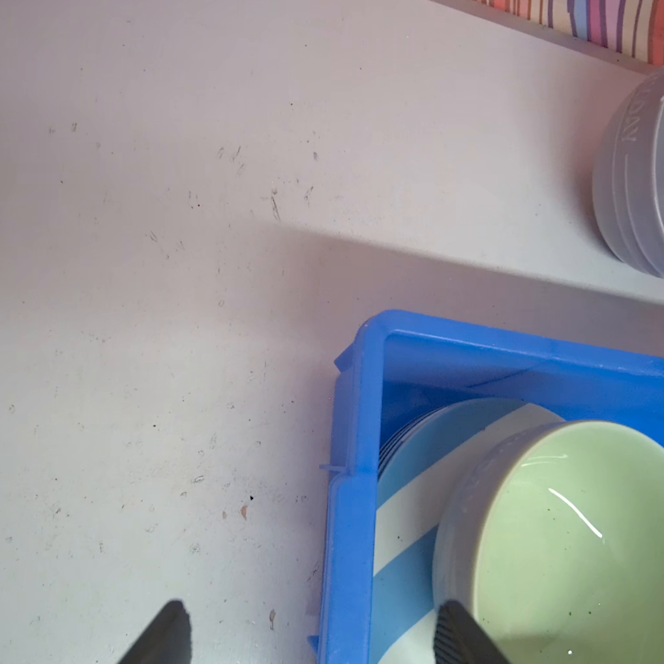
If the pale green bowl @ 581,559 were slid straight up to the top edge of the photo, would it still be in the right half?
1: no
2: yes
2
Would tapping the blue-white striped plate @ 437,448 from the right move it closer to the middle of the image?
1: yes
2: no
1
